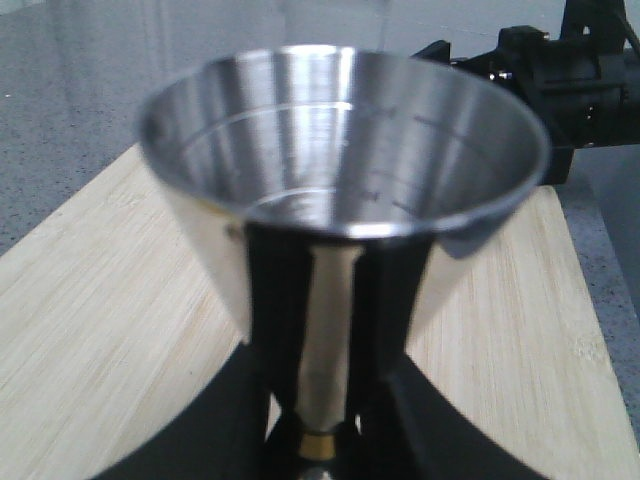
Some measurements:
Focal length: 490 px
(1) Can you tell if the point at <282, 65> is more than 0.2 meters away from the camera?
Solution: No
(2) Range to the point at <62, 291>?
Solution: 0.22 meters
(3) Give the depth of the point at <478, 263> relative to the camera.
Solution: 0.26 meters
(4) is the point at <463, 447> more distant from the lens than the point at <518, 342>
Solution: No
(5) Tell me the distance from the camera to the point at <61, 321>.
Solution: 0.20 meters
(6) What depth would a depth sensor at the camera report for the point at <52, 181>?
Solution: 0.32 meters
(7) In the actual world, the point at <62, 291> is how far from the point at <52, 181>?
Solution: 0.13 meters
